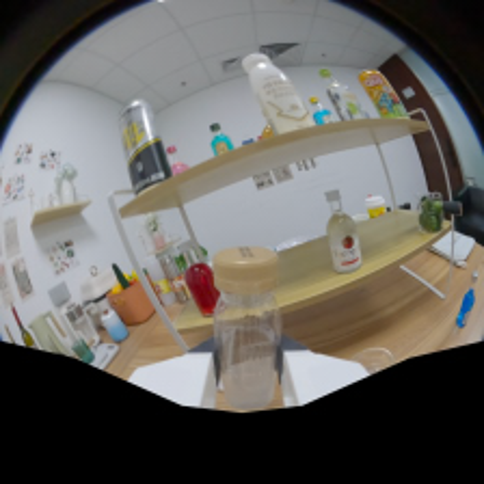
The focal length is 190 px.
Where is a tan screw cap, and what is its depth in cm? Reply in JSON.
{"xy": [245, 266], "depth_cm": 8.3}
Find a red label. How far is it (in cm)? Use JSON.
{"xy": [342, 240], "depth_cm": 19.0}
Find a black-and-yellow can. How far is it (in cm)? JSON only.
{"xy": [145, 145], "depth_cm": 18.1}
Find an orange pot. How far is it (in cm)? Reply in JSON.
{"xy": [132, 305], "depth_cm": 59.2}
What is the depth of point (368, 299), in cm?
33.7
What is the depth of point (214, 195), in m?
2.00
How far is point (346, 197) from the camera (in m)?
1.86
